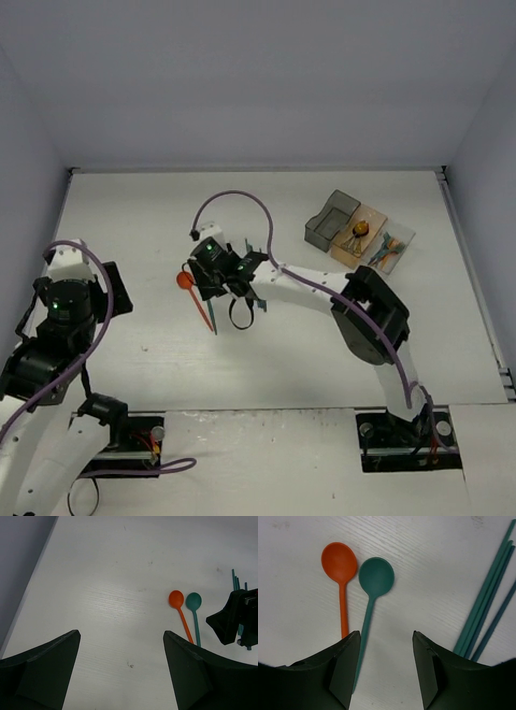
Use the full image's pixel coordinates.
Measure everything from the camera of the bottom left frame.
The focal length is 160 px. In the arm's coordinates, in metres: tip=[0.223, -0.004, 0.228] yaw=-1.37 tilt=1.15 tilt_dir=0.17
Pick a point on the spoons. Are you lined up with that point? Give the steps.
Spoons: pixel (176, 599)
Where the gripper would land, going straight down: (118, 647)
Offset right in the picture ≈ 0.140 m
Offset up in the picture ≈ 0.117 m
Picture right, in the arm's axes = (cos(yaw), sin(yaw)) = (cos(-1.37), sin(-1.37)) = (0.199, -0.980)
Picture up, in the arm's axes = (-sin(yaw), cos(yaw)) = (0.980, 0.199)
Move = offset right × picture right + offset up × picture up = 0.140 × (0.199, -0.980) + 0.117 × (0.980, 0.199) = (0.143, -0.114) m
Target = tip + move = (0.223, -0.004) + (0.143, -0.114) = (0.366, -0.118) m
Distance to move = √(0.143² + (-0.114)²) = 0.183 m
Lined up (within 0.02 m)? 0.183 ≥ 0.02, so no
